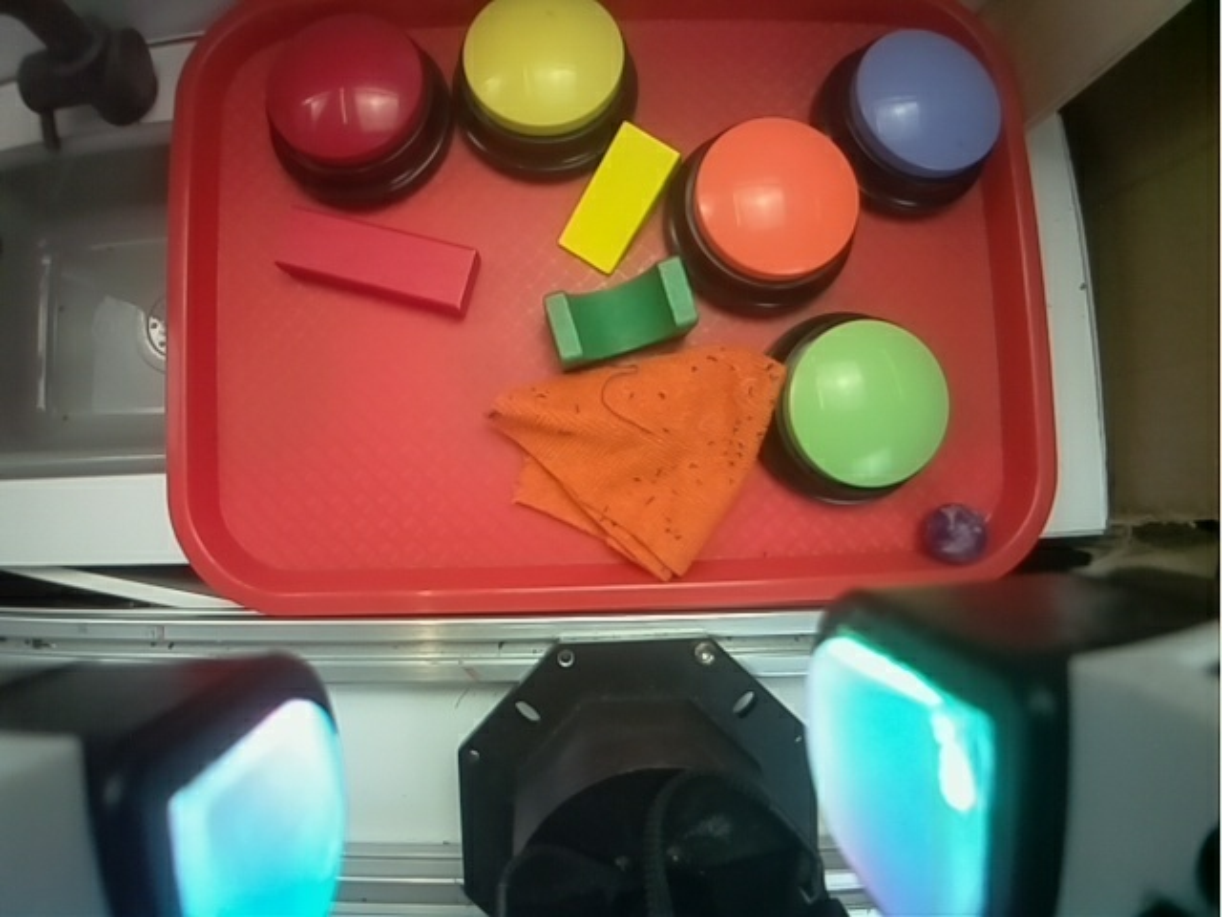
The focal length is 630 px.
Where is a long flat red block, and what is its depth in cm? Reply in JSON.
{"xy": [379, 260], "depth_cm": 27.8}
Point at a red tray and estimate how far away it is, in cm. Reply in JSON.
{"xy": [346, 497], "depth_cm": 28.7}
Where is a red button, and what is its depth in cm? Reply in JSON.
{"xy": [348, 92], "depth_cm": 25.8}
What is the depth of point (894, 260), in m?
0.29
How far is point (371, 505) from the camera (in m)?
0.29
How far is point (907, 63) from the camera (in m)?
0.26
